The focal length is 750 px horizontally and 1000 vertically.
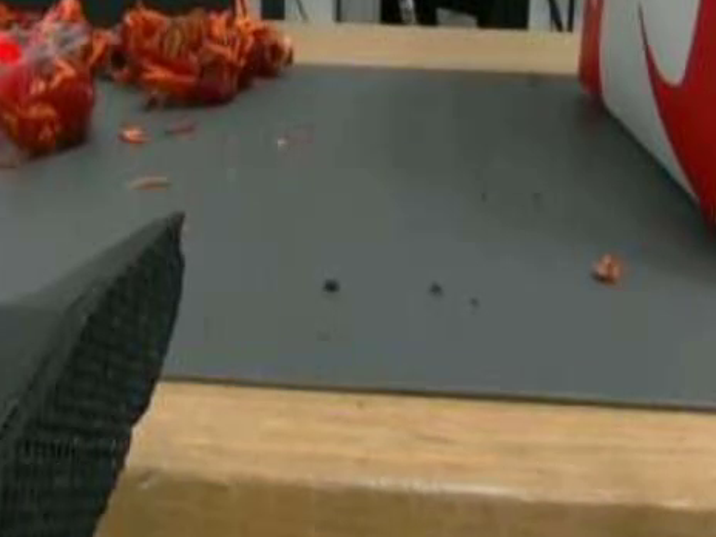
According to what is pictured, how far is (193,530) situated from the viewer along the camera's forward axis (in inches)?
6.49

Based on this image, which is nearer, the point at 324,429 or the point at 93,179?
the point at 324,429

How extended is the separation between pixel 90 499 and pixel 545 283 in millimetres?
166

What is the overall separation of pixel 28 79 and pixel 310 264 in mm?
194

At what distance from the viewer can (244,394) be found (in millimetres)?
184

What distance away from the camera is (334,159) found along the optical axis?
1.162ft

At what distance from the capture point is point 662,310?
21.8cm

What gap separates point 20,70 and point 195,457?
249 mm

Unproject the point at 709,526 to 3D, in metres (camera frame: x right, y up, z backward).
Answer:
(0.072, -0.040, -0.149)

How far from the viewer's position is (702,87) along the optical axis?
0.877ft

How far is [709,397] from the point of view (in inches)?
7.00

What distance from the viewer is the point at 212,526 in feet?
0.539

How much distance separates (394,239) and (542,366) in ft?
0.290

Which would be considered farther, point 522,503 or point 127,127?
point 127,127

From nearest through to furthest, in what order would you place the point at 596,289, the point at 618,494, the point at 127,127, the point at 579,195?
the point at 618,494 < the point at 596,289 < the point at 579,195 < the point at 127,127

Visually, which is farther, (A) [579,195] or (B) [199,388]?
(A) [579,195]

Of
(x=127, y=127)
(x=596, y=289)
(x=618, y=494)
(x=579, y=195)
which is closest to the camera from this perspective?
(x=618, y=494)

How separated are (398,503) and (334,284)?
87 mm

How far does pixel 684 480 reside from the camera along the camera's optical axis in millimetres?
155

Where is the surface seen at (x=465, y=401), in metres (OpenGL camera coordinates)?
(0.026, -0.024, -0.181)

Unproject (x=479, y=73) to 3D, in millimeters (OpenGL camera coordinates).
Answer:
(88, 106, -536)

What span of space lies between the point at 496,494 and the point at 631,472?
0.030m

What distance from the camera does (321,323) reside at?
0.215 meters
